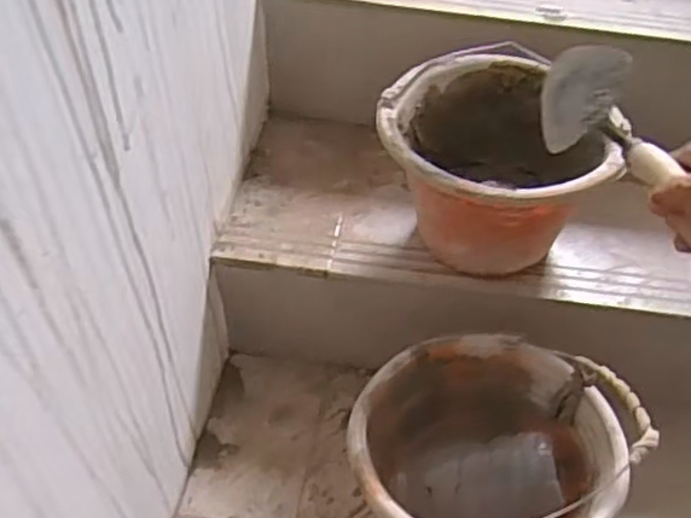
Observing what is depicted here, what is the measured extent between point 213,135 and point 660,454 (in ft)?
2.059

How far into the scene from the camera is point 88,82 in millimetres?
546

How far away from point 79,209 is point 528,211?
15.98 inches

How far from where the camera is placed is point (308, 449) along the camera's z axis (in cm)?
87.1

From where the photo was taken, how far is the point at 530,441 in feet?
2.431

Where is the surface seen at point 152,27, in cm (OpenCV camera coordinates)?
(-15.2, -18.5, 63.5)

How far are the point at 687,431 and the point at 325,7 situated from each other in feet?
2.173

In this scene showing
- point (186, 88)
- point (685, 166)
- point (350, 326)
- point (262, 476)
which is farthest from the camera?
point (350, 326)

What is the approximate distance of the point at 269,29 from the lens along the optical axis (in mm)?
934

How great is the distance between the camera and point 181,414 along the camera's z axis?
2.690 ft

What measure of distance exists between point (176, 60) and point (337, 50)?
0.297m

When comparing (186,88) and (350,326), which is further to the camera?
(350,326)

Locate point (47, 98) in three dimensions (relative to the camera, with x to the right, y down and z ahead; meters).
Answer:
(-0.183, -0.099, 0.495)

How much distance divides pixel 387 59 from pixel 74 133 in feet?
1.616

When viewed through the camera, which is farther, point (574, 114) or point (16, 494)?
point (574, 114)

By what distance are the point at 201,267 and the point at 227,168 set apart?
0.128 metres

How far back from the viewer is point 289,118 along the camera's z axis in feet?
3.311

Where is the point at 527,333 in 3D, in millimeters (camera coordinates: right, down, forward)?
(233, 96, 943)

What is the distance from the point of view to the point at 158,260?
0.704 metres

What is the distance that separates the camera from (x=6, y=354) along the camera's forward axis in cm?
47.8

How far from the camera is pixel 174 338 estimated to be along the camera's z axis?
76.8 cm

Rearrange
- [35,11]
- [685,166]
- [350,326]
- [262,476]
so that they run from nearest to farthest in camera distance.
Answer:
1. [35,11]
2. [685,166]
3. [262,476]
4. [350,326]

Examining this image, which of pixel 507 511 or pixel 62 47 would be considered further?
pixel 507 511
